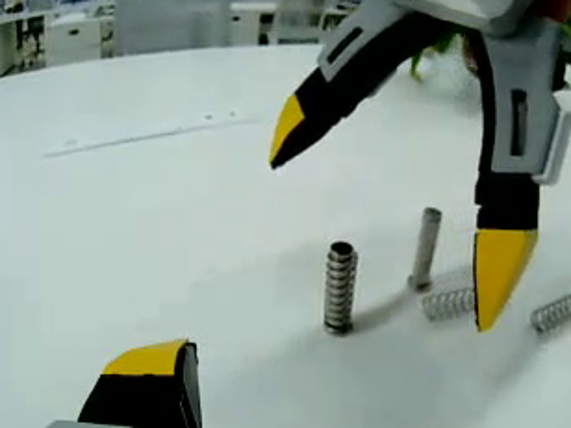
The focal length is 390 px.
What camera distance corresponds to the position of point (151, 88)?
0.666 meters

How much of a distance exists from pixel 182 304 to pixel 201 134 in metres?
0.284

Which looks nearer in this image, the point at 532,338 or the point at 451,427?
the point at 451,427

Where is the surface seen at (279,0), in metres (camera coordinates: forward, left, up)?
(2.599, 0.131, 1.525)

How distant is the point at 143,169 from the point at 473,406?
1.186 ft

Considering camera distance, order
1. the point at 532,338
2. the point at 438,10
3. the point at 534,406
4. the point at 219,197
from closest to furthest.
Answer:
the point at 438,10 < the point at 534,406 < the point at 532,338 < the point at 219,197

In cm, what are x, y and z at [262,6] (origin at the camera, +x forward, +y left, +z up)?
(247.7, 23.8, 140.1)

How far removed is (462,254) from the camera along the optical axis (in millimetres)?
280

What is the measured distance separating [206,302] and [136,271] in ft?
0.206

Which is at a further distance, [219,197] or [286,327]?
[219,197]

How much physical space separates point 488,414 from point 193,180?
1.036ft

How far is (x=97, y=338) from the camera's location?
0.216m

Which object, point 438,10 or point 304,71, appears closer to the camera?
point 438,10

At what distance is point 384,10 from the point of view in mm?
177

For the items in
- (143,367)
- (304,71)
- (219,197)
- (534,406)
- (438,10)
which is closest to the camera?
(143,367)

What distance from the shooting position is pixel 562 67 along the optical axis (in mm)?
123

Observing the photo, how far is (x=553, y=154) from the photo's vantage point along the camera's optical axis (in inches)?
4.82

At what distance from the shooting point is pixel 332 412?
7.05 inches

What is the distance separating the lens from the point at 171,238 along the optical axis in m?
0.304

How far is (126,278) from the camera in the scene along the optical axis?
0.262m

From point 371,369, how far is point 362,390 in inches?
0.59

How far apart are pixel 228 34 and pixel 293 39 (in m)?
1.709

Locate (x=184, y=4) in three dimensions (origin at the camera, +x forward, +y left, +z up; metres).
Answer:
(1.226, 0.405, 0.698)
